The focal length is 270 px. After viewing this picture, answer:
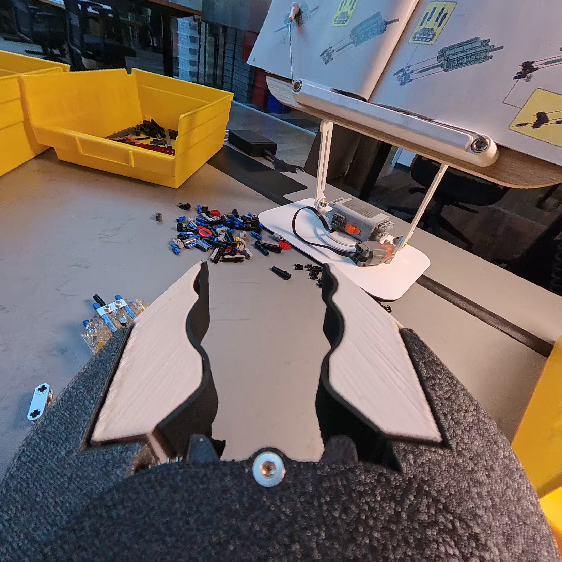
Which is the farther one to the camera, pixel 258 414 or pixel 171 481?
pixel 258 414

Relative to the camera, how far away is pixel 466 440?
0.200 feet

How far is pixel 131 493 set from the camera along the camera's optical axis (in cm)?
4.5

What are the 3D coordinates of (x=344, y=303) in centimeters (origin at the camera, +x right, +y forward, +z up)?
(2.4, 10.5, -0.9)

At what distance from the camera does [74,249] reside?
0.27 m

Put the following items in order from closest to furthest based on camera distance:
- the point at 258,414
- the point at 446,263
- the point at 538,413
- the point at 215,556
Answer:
the point at 215,556
the point at 258,414
the point at 538,413
the point at 446,263

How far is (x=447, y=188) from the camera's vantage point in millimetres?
1715

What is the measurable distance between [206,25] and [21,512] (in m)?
6.36

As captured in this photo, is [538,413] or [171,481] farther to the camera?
[538,413]

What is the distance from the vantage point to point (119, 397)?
0.216 ft

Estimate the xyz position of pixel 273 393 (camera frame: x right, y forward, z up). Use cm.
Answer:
(-0.6, 20.2, -8.6)

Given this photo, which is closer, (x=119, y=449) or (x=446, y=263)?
(x=119, y=449)

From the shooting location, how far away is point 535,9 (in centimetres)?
22.0

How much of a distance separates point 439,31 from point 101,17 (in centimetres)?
377.6

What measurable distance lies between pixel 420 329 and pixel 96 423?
30.2 centimetres

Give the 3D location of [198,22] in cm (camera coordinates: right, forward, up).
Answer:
(-137.7, 468.7, 422.2)

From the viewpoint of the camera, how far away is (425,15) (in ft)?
0.82

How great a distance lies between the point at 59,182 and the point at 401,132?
425mm

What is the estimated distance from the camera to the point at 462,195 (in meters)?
1.68

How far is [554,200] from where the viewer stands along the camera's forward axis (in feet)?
11.54

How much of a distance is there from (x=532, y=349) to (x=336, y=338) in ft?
1.09

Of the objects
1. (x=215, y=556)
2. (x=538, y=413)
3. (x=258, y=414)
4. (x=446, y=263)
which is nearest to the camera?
(x=215, y=556)

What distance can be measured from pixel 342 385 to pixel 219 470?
0.04 meters
